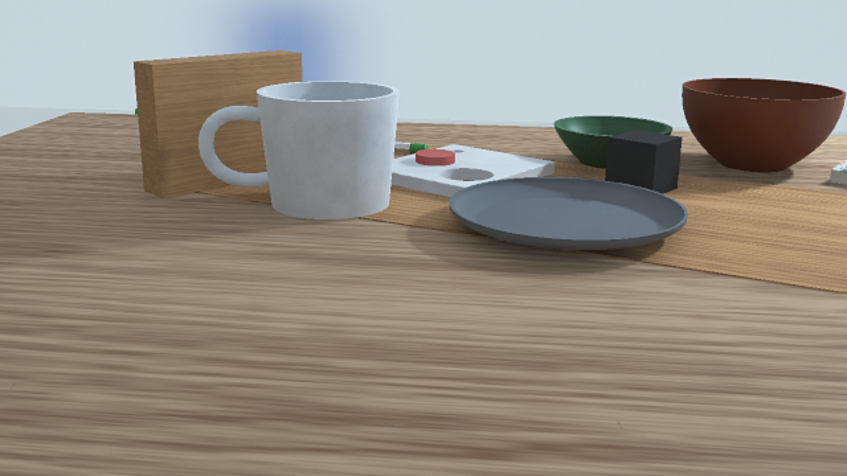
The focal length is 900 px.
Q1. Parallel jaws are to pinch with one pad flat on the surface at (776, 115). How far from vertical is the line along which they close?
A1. about 82 deg

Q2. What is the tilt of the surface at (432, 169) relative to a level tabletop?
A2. about 2 deg

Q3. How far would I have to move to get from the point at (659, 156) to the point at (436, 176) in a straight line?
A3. about 16.9 cm

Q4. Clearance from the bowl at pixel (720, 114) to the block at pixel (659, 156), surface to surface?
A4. about 6.5 cm

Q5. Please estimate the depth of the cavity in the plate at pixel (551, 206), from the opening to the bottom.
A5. about 1.1 cm

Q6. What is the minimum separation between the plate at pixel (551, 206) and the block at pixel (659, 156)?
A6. about 3.0 cm

